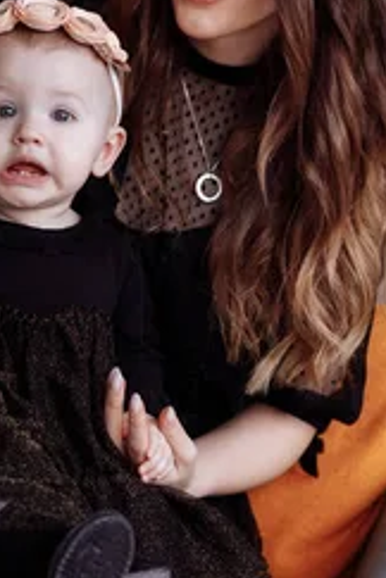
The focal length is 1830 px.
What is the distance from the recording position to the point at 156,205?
1.92 m

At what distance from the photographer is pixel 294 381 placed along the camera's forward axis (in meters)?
1.82

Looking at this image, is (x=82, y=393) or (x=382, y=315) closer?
(x=82, y=393)

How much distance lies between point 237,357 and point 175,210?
7.0 inches

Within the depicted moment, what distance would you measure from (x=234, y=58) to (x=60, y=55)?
0.34 m

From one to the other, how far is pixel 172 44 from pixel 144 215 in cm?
19

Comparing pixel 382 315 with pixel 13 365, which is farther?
pixel 382 315

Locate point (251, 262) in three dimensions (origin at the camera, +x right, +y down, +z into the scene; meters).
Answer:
(0.06, -0.03, 1.85)

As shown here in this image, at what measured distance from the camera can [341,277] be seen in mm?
1831

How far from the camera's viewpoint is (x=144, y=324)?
70.8 inches

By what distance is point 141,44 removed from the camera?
1945 millimetres

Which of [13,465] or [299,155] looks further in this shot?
[299,155]

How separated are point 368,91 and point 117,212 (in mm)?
288

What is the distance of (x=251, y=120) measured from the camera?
6.28 ft

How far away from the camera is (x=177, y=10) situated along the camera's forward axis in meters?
1.87

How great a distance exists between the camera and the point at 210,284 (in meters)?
1.87

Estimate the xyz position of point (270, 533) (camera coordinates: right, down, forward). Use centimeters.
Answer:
(8, 25, 192)

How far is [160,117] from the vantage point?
6.36ft

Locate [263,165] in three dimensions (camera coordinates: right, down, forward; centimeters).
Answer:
(7, -13, 185)

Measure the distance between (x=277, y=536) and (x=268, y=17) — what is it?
0.54 m

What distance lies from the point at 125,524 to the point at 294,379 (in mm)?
406
